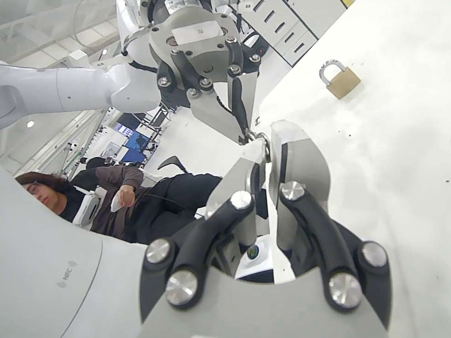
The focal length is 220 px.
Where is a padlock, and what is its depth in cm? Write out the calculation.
Position in the image: (341, 85)
Edge pixels: (327, 87), (347, 67)
Apparent size = √((347 − 327)² + (87 − 67)²) = 28 px
Physical size ≈ 4.3 cm
Depth = focal length × physical size / apparent size = 220 × 4.3 / 28 = 33.8 cm
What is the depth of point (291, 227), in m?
0.088
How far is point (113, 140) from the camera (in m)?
4.885
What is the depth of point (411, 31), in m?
0.305
